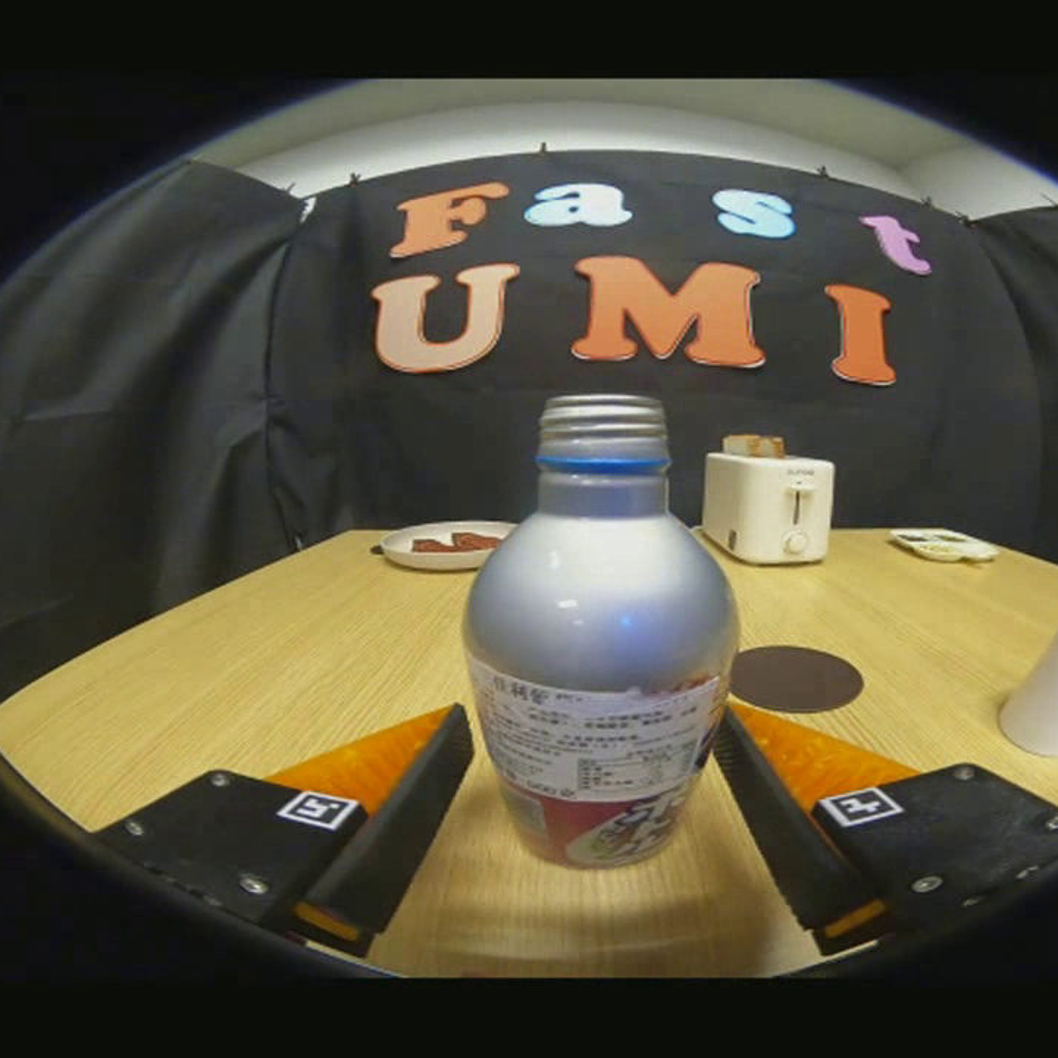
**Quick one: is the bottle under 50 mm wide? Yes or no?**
no

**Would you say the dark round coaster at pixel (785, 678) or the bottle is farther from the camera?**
the dark round coaster

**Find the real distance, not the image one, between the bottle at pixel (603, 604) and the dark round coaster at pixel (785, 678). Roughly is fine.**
222 mm

